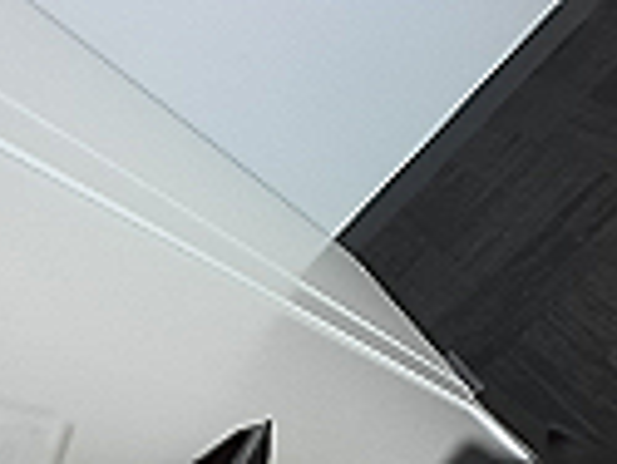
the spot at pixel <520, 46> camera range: 117 centimeters
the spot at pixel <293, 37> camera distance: 102 centimeters
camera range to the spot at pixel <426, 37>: 111 centimeters
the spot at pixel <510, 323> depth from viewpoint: 90 centimeters
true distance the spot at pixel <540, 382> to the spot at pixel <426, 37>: 87 centimeters
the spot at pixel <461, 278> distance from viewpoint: 102 centimeters
